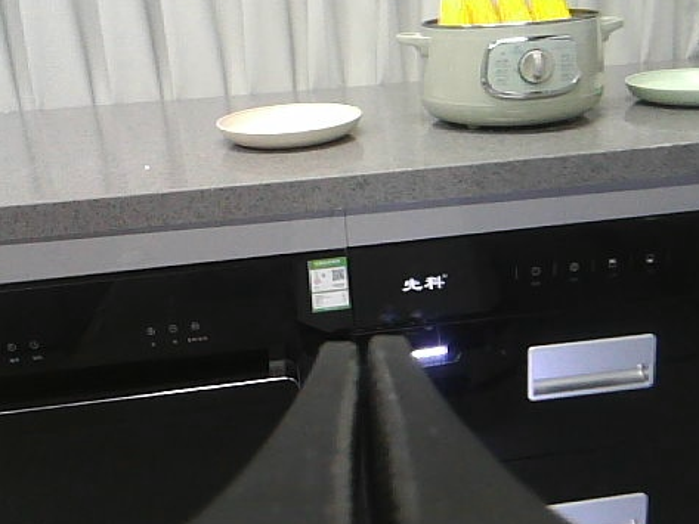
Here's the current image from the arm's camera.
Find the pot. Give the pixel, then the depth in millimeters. (510, 83), 879mm
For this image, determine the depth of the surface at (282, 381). 868mm
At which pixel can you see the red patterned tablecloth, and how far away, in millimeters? red patterned tablecloth not visible
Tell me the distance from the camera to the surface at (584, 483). 992mm
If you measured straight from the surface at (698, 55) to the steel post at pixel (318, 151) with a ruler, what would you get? not in the image
